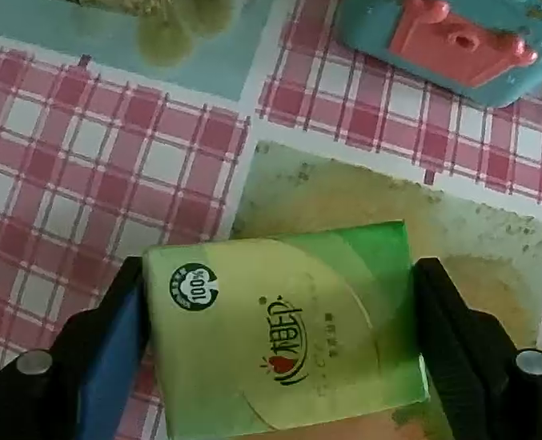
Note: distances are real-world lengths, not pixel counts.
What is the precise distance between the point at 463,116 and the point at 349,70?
0.045 metres

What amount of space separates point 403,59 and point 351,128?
0.029 m

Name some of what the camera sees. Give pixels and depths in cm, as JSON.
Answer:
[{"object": "checked tablecloth", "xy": [25, 168], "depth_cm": 14.7}, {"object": "green tissue pack", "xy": [285, 336], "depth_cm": 10.8}]

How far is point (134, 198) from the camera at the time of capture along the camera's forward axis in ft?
0.493

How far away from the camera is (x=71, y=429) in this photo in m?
0.070

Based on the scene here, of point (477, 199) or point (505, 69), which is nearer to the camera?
point (505, 69)

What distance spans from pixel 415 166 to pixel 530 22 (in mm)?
65

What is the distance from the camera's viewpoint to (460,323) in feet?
0.304

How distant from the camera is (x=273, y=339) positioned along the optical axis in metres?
0.108

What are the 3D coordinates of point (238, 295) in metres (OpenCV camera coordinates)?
(-0.007, 0.017, 0.108)

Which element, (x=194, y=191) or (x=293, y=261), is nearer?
(x=293, y=261)

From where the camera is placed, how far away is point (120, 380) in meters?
0.095

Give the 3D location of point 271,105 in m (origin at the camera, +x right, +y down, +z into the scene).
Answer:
(0.000, -0.038, 0.158)

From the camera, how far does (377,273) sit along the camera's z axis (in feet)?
0.367

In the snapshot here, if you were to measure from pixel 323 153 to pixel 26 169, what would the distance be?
9.8 centimetres

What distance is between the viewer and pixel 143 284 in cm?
11.1

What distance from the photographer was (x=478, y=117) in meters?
0.165

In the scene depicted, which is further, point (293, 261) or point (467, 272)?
point (467, 272)
